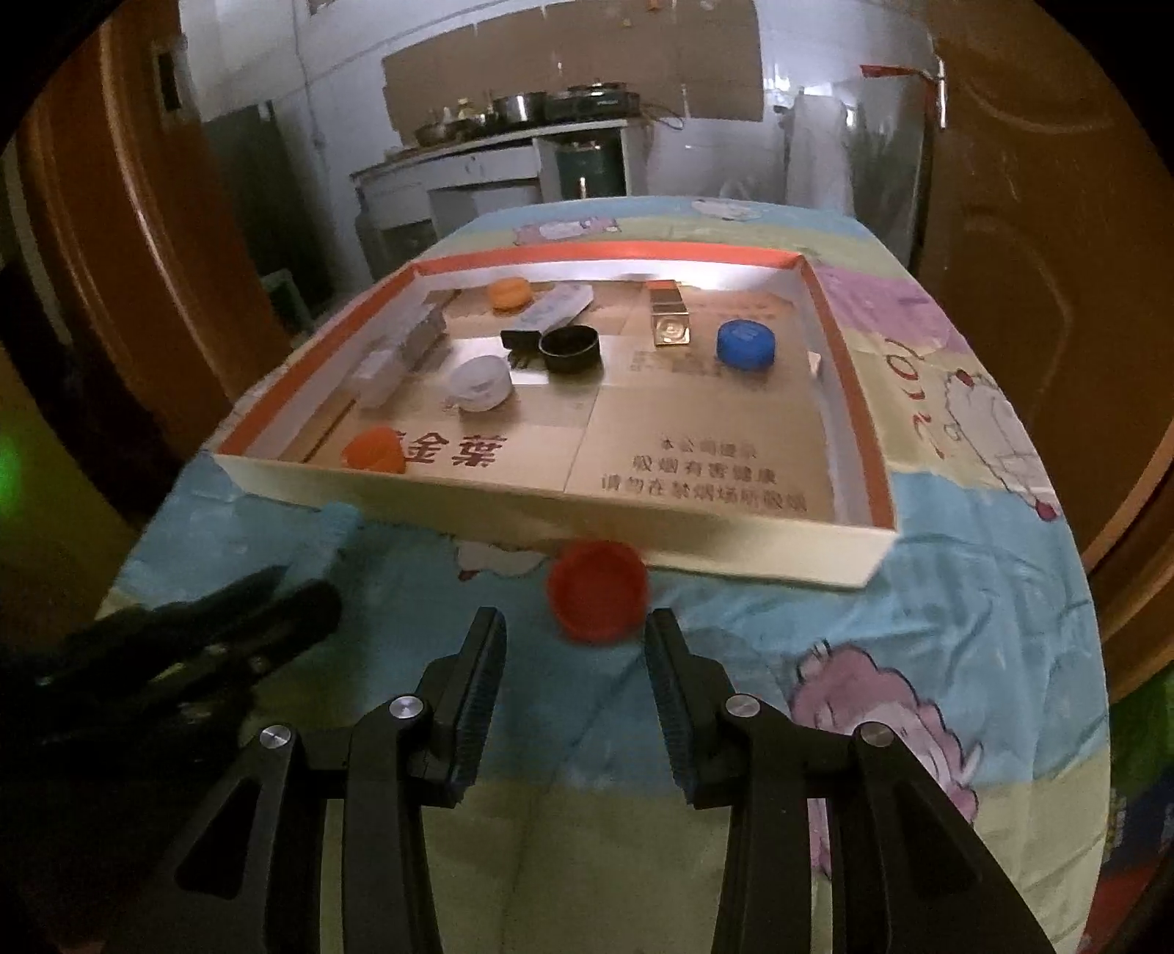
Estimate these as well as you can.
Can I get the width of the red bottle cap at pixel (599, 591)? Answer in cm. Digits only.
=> 3.1
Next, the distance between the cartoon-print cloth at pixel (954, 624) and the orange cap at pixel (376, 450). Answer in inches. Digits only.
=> 9.5
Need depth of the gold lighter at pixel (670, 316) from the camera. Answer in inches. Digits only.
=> 8.3
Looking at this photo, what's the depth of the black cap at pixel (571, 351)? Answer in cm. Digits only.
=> 22.3
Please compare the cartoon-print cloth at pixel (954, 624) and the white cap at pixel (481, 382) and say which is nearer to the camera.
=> cartoon-print cloth
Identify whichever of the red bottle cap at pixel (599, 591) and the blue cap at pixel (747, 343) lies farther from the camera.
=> blue cap
